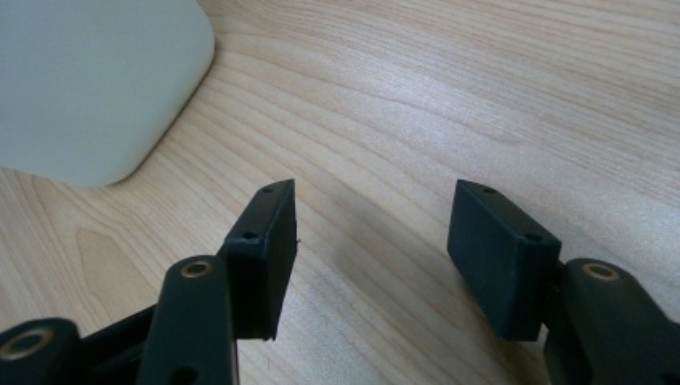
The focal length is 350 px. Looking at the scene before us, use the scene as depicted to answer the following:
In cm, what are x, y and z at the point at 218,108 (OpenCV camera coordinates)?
(-5.6, -3.9, 16.1)

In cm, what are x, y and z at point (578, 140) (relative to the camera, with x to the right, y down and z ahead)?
(7.3, -1.6, 10.6)

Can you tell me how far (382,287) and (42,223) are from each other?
7.18 inches

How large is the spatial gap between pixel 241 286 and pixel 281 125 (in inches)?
3.39

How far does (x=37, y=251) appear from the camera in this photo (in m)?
0.174

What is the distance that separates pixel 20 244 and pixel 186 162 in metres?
0.108

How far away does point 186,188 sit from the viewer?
153 mm

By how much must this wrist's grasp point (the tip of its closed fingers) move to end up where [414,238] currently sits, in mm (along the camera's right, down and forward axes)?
(16, 6, 1)

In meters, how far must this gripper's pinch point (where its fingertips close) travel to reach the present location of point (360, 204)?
0.012

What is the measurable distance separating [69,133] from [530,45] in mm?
175

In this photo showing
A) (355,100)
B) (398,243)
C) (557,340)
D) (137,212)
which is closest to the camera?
(557,340)

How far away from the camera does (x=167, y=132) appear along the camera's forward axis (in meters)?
0.168

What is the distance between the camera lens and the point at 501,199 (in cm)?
8.0

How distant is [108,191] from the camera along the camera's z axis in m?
0.170

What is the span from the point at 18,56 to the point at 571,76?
0.180m

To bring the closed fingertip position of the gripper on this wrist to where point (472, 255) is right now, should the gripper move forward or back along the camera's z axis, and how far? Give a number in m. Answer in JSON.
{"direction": "back", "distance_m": 0.030}

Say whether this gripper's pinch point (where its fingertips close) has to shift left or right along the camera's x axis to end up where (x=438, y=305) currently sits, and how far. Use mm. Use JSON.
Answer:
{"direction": "right", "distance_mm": 21}

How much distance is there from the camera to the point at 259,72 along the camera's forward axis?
16.0 cm

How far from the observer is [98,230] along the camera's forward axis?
0.165m

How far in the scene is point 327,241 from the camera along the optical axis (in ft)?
0.405

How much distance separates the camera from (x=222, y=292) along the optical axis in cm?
6.3

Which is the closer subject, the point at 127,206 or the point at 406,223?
the point at 406,223

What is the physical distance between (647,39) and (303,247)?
12.9 centimetres

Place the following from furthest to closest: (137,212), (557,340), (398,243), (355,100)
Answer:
1. (137,212)
2. (355,100)
3. (398,243)
4. (557,340)

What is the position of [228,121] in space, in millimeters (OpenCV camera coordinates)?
(-50, -33, 157)

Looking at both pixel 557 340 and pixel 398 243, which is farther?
pixel 398 243

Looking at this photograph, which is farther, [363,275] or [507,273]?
[363,275]
